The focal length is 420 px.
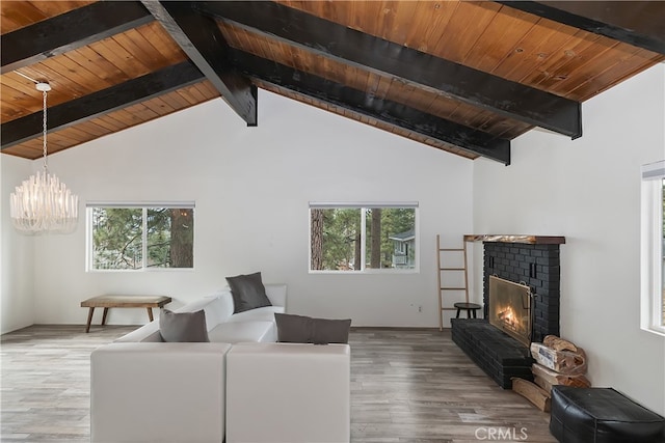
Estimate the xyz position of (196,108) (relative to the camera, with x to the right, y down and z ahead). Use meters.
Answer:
(-2.12, -1.77, 6.55)

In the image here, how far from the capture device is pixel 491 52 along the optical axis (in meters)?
3.12

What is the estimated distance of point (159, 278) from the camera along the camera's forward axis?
6.52 metres

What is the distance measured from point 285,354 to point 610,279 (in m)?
2.55

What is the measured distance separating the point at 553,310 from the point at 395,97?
2.79 m

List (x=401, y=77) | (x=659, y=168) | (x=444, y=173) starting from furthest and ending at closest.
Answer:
(x=444, y=173), (x=401, y=77), (x=659, y=168)

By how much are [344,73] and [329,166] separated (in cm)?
217

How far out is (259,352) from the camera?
2875 millimetres

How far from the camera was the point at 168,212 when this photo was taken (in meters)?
6.64

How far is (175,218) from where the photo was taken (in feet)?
21.7

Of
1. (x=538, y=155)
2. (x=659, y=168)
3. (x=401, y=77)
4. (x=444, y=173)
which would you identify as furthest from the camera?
(x=444, y=173)

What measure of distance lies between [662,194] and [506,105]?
1294mm

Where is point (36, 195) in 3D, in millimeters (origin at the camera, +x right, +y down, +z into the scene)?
(-2821, -248, 3988)

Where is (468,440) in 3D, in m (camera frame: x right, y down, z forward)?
(0.99, 1.59, 3.04)

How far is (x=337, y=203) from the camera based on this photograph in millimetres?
6492

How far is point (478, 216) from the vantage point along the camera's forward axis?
20.4ft

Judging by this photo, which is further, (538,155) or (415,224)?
(415,224)

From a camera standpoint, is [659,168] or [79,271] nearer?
[659,168]

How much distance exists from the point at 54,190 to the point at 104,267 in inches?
115

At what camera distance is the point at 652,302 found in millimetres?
2916

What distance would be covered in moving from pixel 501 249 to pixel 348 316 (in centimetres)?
250

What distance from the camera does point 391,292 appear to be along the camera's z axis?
21.2 feet

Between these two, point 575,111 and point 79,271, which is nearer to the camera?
point 575,111
